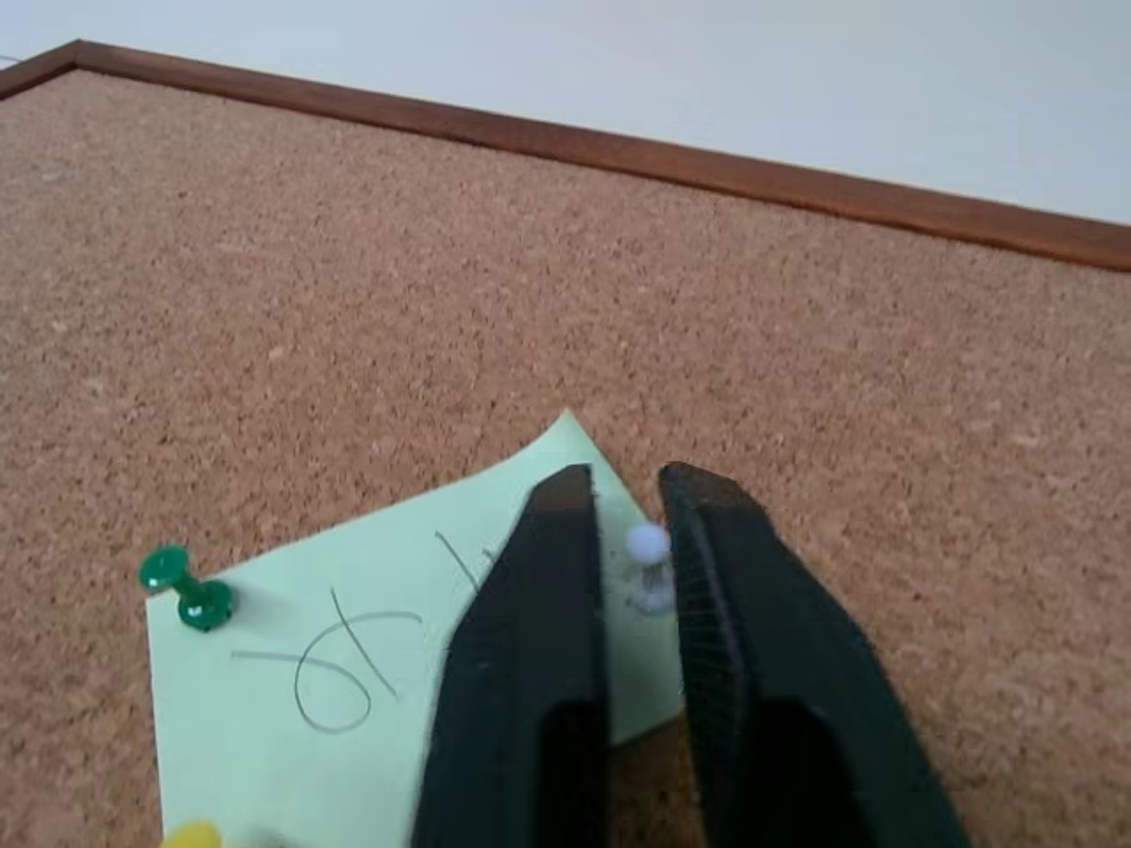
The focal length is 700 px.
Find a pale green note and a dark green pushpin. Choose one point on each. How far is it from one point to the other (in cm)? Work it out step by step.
Pale green note: at (354, 707), depth ≈ 9.4 cm
Dark green pushpin: at (186, 592), depth ≈ 9.8 cm
Difference across the image ≈ 2.9 cm
Depth difference = 9.8 − 9.4 = 0.4 cm
Total distance = √(difference across the image² + depth difference²) = √(2.9² + 0.4²) = 2.9 cm
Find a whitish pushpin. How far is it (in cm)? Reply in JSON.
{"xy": [647, 550], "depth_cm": 10.5}
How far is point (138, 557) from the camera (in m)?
0.112
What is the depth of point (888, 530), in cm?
11.1
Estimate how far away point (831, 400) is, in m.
0.131
